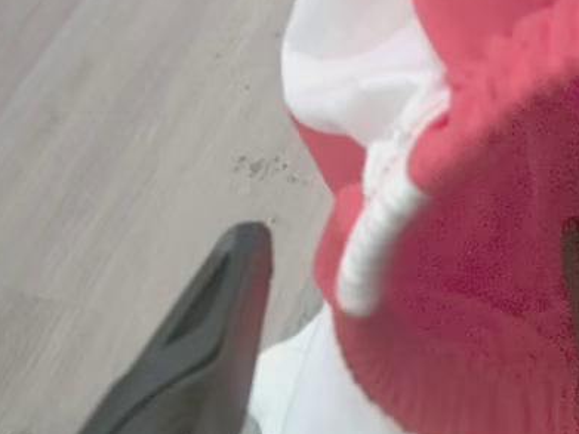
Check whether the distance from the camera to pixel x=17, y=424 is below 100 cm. yes
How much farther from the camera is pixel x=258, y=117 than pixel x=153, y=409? 73.5 cm, approximately.
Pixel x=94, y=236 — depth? Looks like 83.1 cm.
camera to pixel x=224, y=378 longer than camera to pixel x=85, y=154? no
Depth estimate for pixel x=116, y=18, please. The camera is 106.2 cm from pixel x=116, y=18.
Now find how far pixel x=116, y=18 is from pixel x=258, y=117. The distance is about 36.8 cm.
